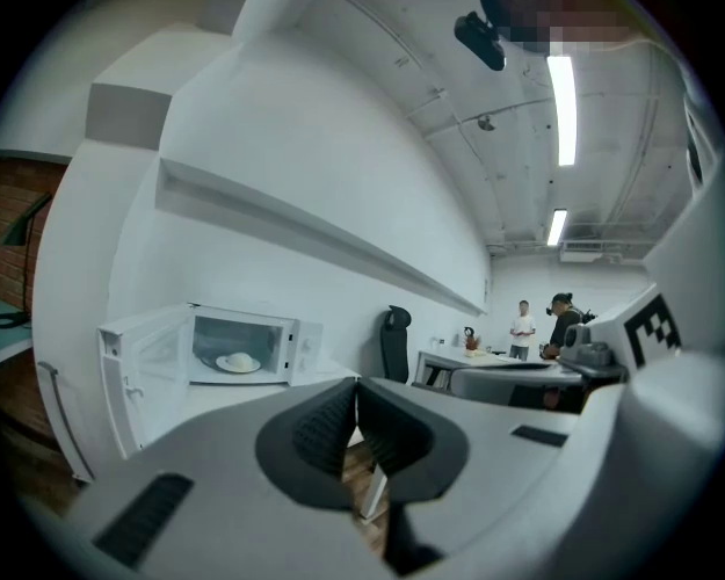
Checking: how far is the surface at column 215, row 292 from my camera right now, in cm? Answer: Around 61.4cm.
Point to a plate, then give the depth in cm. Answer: column 223, row 363, 46.5cm
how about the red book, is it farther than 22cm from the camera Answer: This photo doesn't show any red book.
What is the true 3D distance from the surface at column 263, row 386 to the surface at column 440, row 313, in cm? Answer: Just about 205.4cm.
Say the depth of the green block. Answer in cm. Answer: No green block in view, so I can't say.
